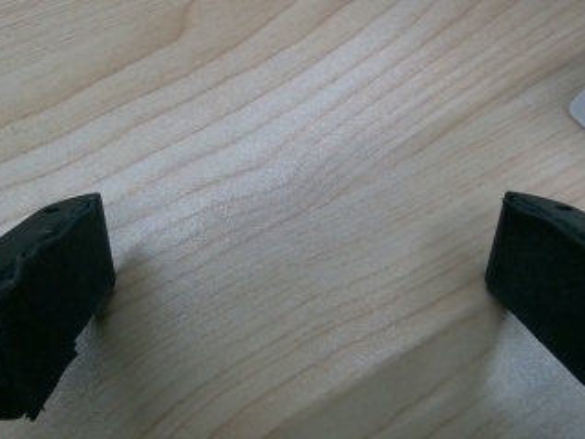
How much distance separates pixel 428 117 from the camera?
11.7 cm

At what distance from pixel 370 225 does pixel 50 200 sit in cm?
8.3

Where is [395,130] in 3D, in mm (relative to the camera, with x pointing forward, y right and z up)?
(114, 29, 25)

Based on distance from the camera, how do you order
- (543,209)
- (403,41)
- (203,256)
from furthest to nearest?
(403,41), (203,256), (543,209)

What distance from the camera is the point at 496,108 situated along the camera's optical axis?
12.0cm

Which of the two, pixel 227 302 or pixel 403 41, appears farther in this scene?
pixel 403 41

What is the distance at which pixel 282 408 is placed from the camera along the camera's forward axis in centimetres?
8.5

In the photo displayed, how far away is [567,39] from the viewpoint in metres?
0.132

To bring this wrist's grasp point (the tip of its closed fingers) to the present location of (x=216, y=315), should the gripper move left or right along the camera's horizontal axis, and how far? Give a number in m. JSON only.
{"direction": "left", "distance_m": 0.022}

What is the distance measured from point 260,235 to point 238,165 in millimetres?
21

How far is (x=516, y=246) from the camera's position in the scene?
0.078 meters

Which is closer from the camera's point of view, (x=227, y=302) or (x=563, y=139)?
(x=227, y=302)

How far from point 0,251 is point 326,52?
4.07 inches

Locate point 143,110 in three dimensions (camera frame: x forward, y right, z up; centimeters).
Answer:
(11.2, -4.3, 3.1)

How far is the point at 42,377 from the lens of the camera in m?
0.059

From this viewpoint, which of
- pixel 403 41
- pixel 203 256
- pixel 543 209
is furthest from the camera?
pixel 403 41

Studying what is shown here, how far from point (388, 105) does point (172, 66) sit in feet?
0.217

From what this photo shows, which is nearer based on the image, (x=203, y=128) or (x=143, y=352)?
(x=143, y=352)

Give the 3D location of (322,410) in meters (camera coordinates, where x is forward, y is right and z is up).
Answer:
(0.085, 0.006, -0.041)

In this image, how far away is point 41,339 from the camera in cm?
6.0

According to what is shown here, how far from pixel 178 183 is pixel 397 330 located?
6.6cm

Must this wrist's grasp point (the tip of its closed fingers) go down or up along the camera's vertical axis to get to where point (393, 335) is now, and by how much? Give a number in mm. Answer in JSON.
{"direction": "down", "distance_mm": 25}

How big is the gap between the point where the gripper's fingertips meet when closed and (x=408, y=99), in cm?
4.9

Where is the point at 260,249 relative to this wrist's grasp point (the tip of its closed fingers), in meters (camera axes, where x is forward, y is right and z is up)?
(-0.014, -0.012, -0.005)

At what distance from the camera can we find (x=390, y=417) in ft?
0.280

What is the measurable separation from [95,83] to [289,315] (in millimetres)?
89

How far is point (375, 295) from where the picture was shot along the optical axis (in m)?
0.096
